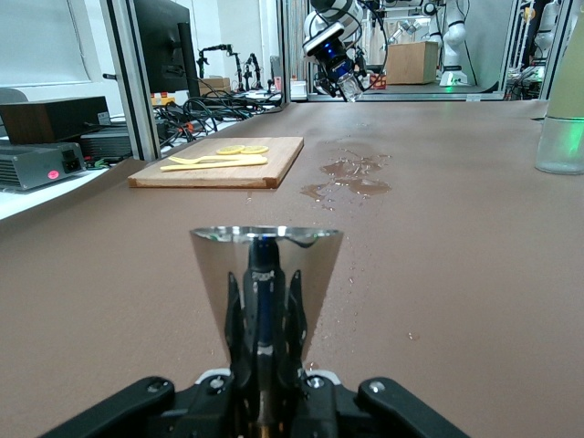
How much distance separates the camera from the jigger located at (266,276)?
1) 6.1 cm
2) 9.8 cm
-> 2
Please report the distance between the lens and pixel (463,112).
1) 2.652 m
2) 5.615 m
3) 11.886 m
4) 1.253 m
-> 4
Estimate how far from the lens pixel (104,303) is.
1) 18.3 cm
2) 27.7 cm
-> 2
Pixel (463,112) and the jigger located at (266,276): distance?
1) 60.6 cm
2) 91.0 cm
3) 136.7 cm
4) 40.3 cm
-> 3
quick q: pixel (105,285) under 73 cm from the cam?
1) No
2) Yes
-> 2
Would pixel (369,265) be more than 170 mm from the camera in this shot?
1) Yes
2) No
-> 1
